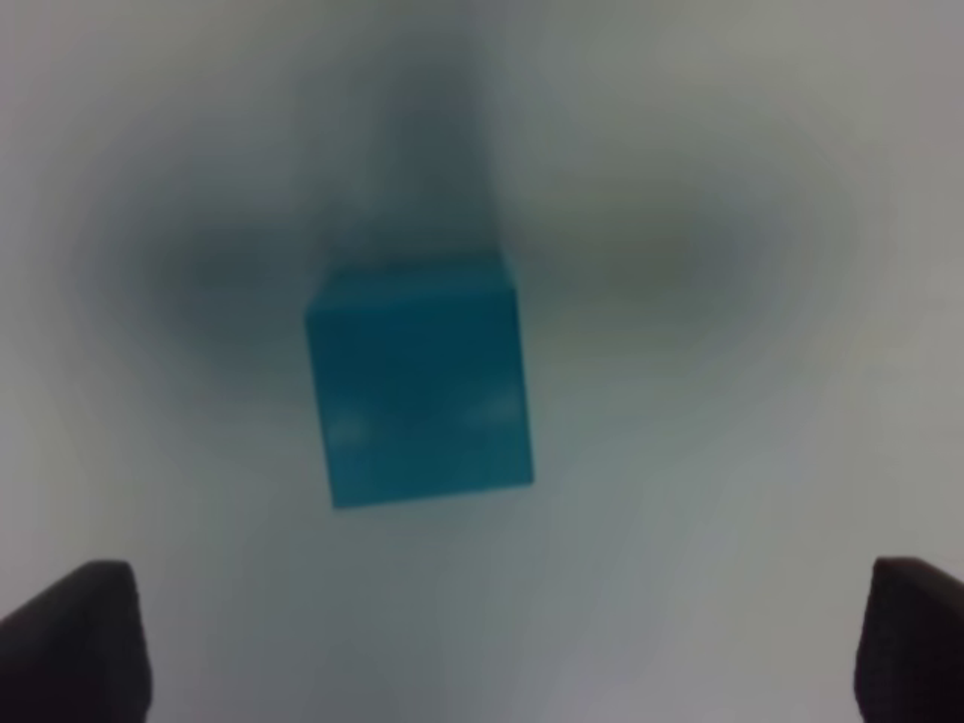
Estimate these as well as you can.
the blue block, width
Measure in centimeters.
=> 3.9 cm
At what distance from the camera does the blue block appear? Measure in centimeters.
=> It's roughly 17.2 cm from the lens.
